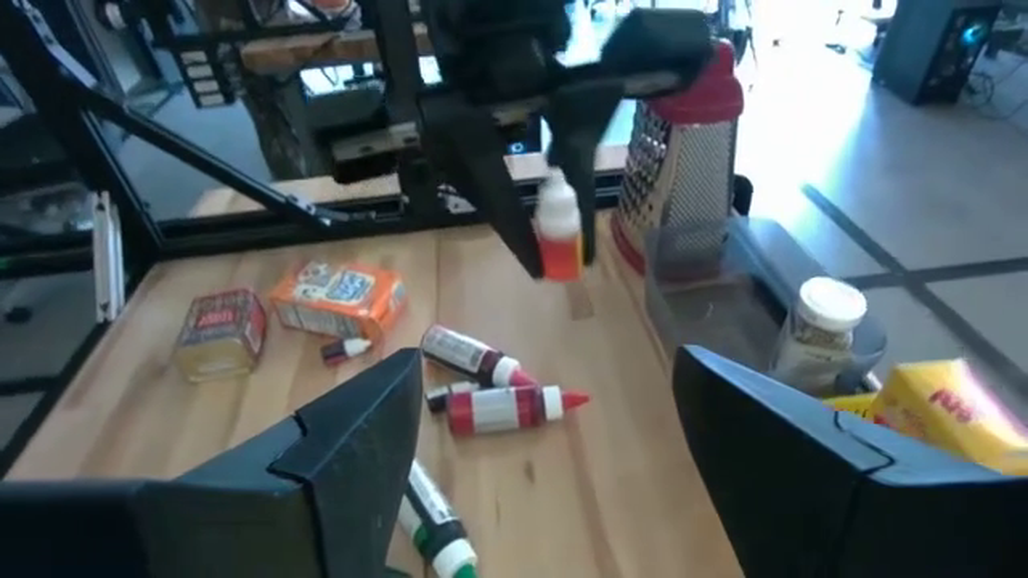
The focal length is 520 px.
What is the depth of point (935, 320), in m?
1.640
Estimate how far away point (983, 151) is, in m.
2.427
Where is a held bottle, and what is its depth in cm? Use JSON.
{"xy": [558, 227], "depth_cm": 21.0}
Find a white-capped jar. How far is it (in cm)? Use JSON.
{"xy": [823, 323], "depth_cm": 37.6}
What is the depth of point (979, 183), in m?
2.216
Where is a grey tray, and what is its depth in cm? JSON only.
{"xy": [771, 265], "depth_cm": 53.7}
